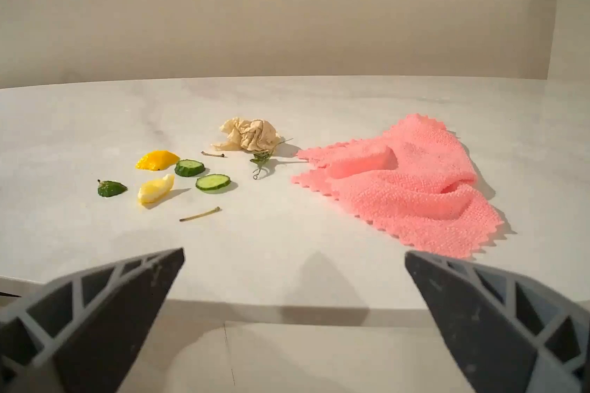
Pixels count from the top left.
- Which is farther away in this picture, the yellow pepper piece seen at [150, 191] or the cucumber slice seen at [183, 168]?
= cucumber slice
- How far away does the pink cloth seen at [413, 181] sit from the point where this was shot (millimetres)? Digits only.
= 262
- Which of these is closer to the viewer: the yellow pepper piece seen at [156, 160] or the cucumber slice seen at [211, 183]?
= cucumber slice
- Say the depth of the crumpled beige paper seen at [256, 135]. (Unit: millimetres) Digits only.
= 347
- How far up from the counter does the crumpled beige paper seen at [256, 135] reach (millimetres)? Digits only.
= 29
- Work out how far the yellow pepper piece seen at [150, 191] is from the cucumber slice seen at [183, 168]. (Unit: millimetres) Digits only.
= 47
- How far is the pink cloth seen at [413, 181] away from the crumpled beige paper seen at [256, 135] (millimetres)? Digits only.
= 163
